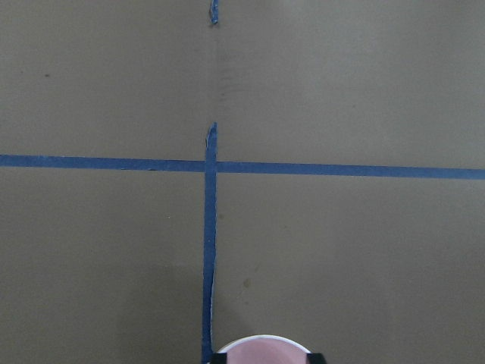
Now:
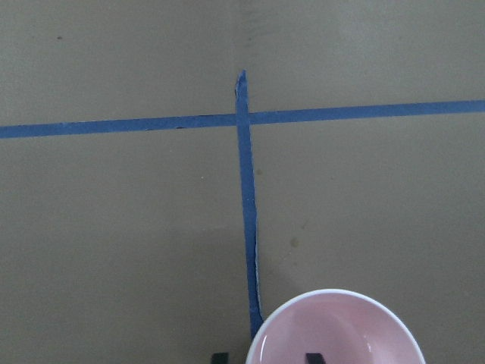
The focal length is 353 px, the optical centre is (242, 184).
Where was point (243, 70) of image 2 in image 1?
[214, 122]
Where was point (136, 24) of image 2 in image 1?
[121, 70]
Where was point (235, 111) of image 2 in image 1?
[204, 159]
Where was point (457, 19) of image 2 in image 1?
[404, 94]
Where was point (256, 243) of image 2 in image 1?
[213, 281]
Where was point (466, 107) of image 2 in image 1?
[405, 172]
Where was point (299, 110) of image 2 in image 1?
[262, 163]
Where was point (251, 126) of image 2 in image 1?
[217, 173]
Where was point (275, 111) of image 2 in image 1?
[240, 162]
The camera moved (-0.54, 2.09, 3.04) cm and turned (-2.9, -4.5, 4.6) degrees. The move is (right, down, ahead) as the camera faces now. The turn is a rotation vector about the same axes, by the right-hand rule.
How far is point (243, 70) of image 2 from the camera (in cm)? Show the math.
Match in image 1: (214, 122)
Lens distortion: small
Without the rotation = (214, 122) rotated by (2.9, 4.5, -4.6) degrees = (236, 105)
Shift in y = 105 - 70 = 35 px
Pixels from centre = 105 - 184 = -79 px
Depth = (focal length * move down - pixels from centre * move ahead) / shift = (353 * 2.09 - (-79) * 3.04) / 35 = (737.77 - (-240.16)) / 35 = 977.93 / 35 = 27.9 cm
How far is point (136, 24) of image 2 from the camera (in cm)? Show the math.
Match in image 1: (121, 70)
Lens distortion: small
Without the rotation = (121, 70) rotated by (2.9, 4.5, -4.6) degrees = (140, 62)
Shift in y = 62 - 24 = 38 px
Pixels from centre = 62 - 184 = -122 px
Depth = (focal length * move down - pixels from centre * move ahead) / shift = (353 * 2.09 - (-122) * 3.04) / 38 = (737.77 - (-370.88)) / 38 = 1108.65 / 38 = 29.2 cm
